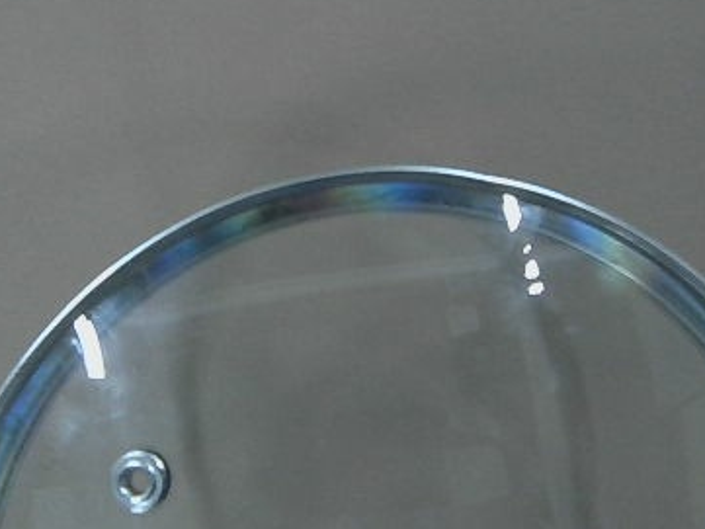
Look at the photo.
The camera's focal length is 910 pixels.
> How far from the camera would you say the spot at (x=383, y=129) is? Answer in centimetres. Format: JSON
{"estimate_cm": 22.1}
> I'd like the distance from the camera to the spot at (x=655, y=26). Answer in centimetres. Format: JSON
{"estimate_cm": 22.1}
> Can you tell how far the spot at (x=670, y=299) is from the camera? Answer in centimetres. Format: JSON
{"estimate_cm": 19.9}
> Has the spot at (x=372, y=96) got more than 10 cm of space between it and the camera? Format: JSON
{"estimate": true}
